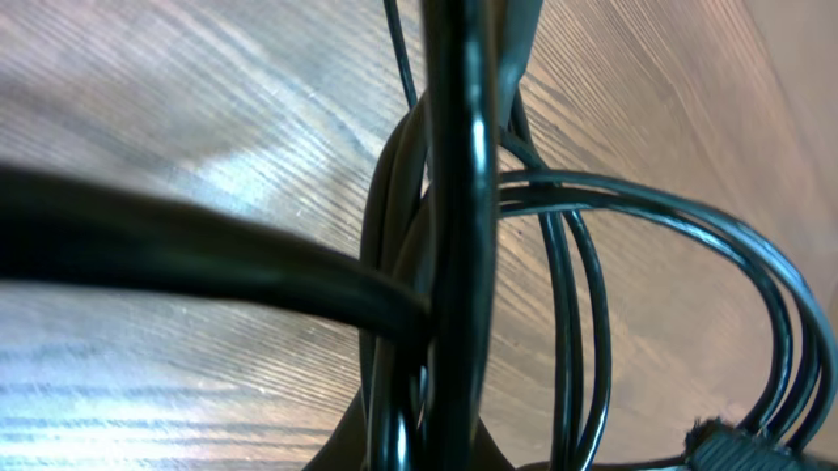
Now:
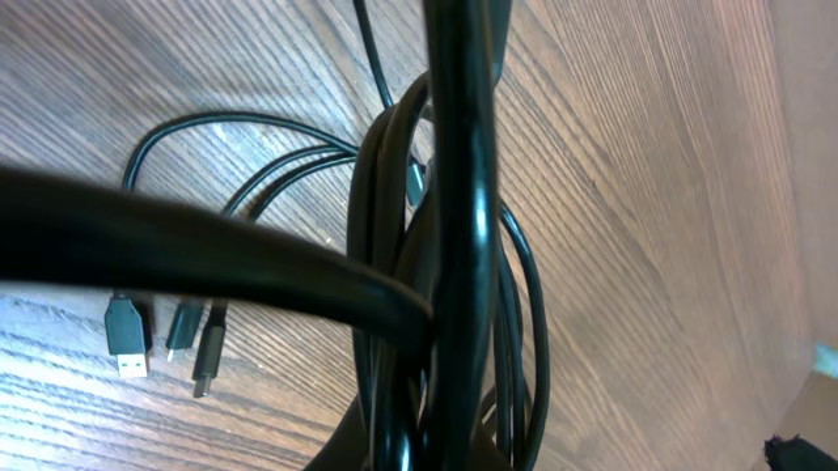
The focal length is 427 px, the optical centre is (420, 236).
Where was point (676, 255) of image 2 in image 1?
[666, 177]
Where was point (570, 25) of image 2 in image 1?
out of view
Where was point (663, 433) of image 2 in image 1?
[701, 357]
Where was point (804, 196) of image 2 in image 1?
[790, 83]
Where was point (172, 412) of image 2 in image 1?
[186, 455]
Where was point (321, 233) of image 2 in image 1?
hidden
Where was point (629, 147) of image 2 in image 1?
[584, 81]
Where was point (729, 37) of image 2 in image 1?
out of view
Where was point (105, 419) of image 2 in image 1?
out of view
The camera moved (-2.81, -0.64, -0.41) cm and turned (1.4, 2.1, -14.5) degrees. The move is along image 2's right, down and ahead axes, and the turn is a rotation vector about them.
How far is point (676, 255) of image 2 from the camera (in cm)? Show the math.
Match in image 1: (666, 177)
Lens distortion: small
Without the rotation = (666, 177) rotated by (-1.4, -2.1, 14.5) degrees = (651, 249)
Disparity in x = 651 - 676 = -25 px
Pixels from centre = 651 - 420 = 231 px
Depth = (focal length · move right - pixels from centre · move ahead) / disparity = (427 · (-2.81) - 231 · (-0.41)) / (-25) = (-1199.87 - (-94.71)) / (-25) = -1105.16 / (-25) = 44.2 cm
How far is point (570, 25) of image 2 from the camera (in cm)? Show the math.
Match in image 1: out of view, so can't triangulate
Estimated depth ≈ 29.2 cm
